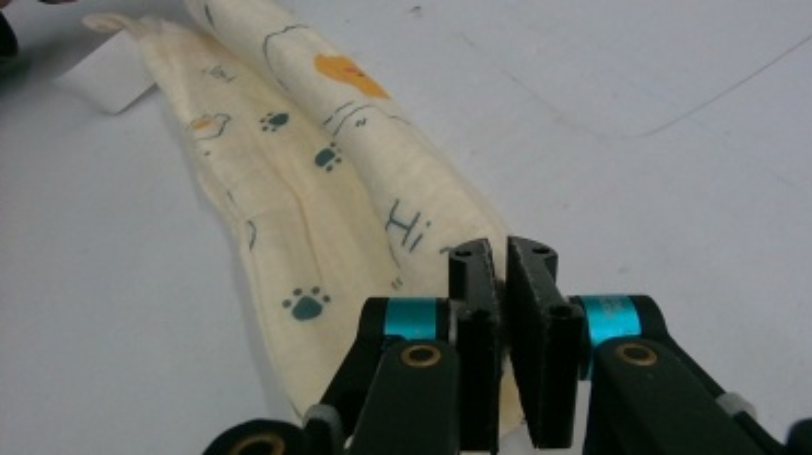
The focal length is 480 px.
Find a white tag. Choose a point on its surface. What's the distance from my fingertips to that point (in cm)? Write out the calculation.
Where the fingertips would meet: at (485, 289), depth ~ 11.2 cm
White tag: at (108, 79), depth ~ 27.4 cm
Forward = object depth - fingertip depth = 27.4 - 11.2 = 16.2 cm
Right of the fingertips ~ -20.6 cm
Down from the fingertips ~ -11.2 cm
Distance = sqrt(forward**2 + right**2 + down**2) = sqrt(16.2**2 + (-20.6)**2 + (-11.2)**2) = 28.5 cm
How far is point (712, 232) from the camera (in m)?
0.167
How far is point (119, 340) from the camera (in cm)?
18.9
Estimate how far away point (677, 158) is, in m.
0.187
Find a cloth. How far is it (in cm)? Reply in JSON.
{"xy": [344, 202], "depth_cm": 20.5}
